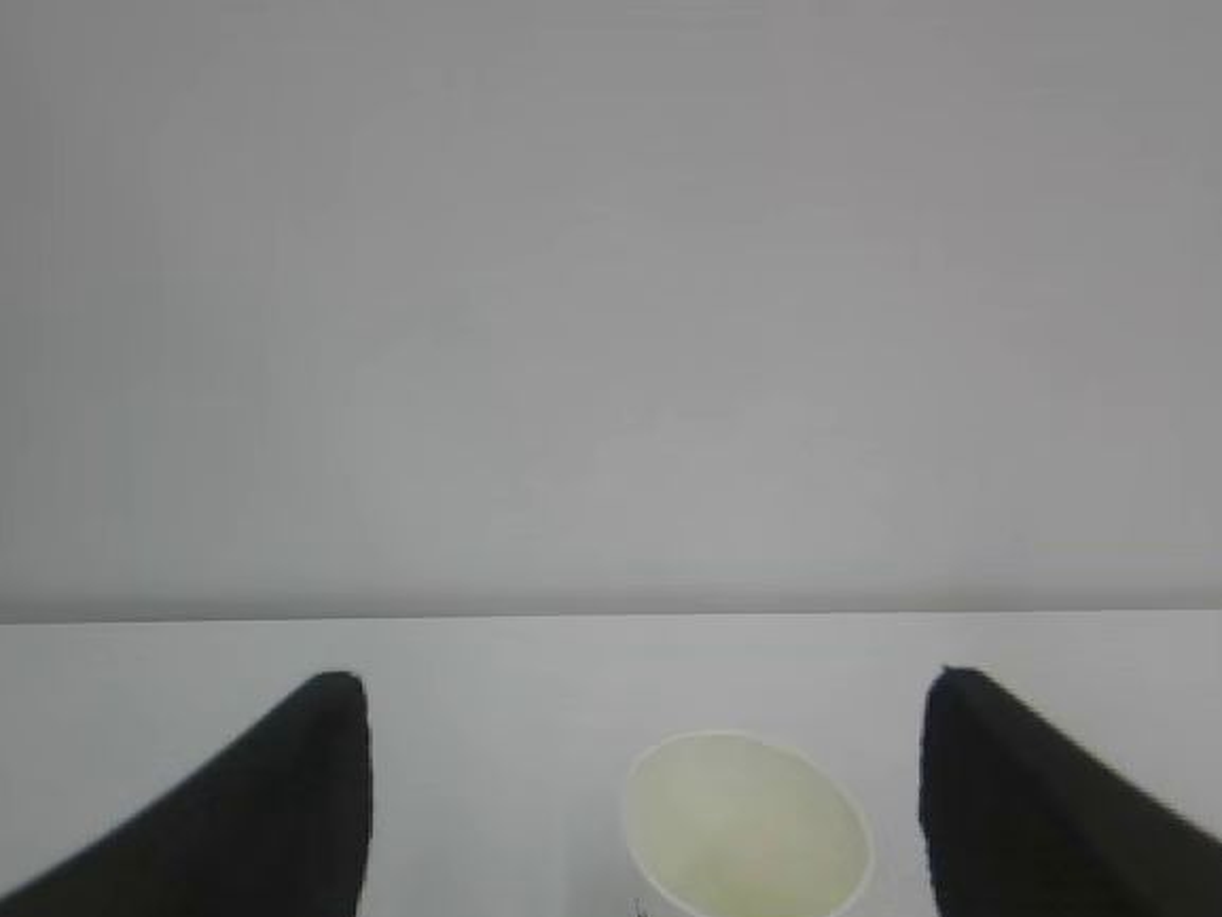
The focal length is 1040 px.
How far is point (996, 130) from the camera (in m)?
0.500
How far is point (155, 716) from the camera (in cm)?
55.8
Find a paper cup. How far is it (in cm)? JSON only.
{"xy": [750, 848], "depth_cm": 42.3}
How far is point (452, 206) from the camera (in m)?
0.514
